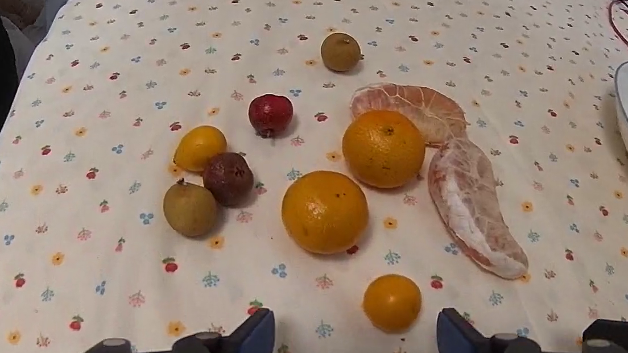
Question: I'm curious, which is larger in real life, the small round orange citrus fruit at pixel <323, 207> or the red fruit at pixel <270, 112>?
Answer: the small round orange citrus fruit

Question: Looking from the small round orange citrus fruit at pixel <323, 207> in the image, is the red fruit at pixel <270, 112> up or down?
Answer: up

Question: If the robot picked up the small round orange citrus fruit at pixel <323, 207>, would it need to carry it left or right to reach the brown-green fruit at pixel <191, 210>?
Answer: left

